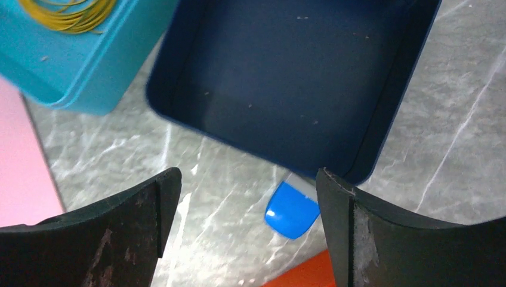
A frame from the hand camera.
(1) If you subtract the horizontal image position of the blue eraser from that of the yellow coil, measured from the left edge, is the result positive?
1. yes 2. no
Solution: 2
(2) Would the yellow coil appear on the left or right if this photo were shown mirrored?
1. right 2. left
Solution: 1
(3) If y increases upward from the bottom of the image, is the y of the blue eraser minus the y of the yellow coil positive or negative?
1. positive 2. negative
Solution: 2
